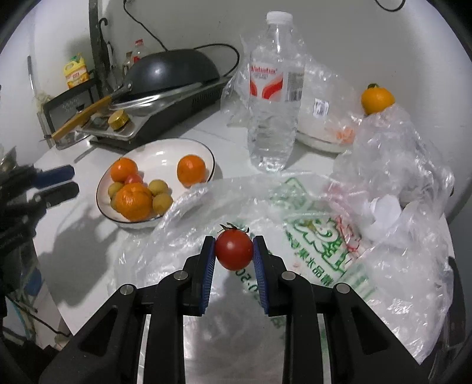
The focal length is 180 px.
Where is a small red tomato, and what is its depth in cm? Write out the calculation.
Position in the image: (233, 245)
Edge pixels: (233, 227), (233, 270)
Apparent size = 270 - 227 = 43 px
True size ~ 2.9 cm
Distance from the camera = focal length * true size / apparent size = 180 * 2.9 / 43 = 12.1 cm
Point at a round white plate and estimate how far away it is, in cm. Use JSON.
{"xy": [156, 159], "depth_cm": 28.4}
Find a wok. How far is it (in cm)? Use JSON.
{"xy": [159, 72], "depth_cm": 34.1}
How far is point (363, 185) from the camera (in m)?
0.16
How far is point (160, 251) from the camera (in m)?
0.16
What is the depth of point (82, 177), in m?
0.28
